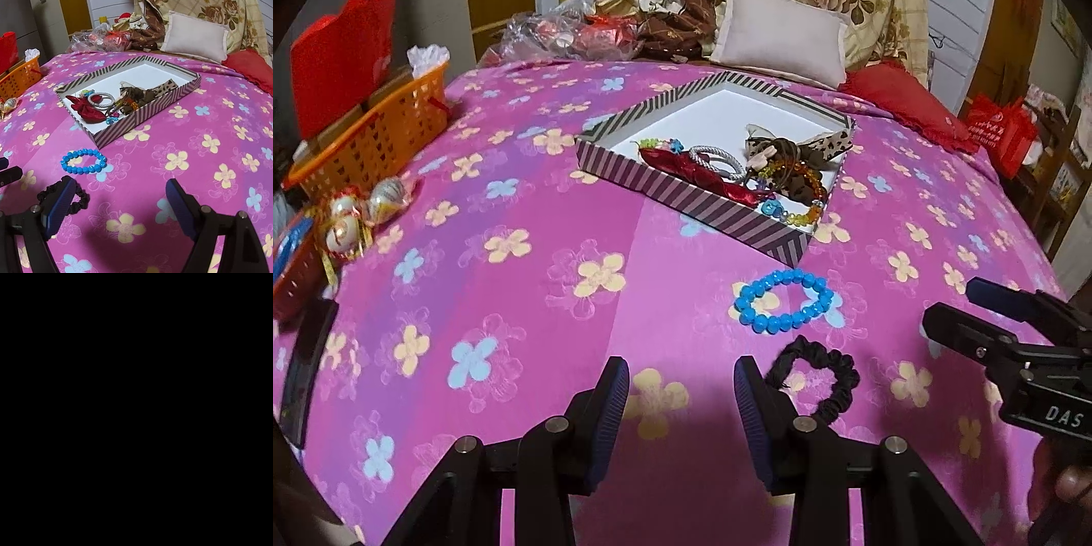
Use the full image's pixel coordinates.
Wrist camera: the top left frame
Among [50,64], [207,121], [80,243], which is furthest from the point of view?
[50,64]

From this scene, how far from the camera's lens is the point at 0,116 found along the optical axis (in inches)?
12.91

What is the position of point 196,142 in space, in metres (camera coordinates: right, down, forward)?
(0.103, 0.009, 0.227)

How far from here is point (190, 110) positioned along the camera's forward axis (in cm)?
28.6

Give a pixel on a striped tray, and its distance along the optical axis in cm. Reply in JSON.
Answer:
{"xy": [144, 116], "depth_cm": 25.3}

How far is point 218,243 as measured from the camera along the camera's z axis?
0.116 m

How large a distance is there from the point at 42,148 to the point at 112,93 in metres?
0.207

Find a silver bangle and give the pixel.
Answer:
(101, 99)

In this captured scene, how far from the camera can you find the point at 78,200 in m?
0.164

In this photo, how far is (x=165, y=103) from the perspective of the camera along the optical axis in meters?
0.279

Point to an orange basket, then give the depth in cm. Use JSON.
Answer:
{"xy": [12, 81], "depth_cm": 37.9}

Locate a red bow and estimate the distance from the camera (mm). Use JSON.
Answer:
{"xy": [86, 110], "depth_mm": 261}

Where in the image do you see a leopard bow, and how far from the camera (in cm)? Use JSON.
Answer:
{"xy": [148, 91], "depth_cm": 28.5}

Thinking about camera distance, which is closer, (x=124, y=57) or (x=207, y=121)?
(x=207, y=121)

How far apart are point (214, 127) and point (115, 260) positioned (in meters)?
0.271

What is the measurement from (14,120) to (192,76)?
0.544 meters

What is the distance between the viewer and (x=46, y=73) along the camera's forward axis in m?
0.548

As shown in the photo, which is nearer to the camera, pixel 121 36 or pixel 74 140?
pixel 74 140

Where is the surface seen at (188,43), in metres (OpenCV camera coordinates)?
(0.314, -0.534, 0.651)

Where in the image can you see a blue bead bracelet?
[83, 161]

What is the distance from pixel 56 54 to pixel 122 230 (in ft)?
6.185

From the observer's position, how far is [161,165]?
200 millimetres

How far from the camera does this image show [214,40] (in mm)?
604
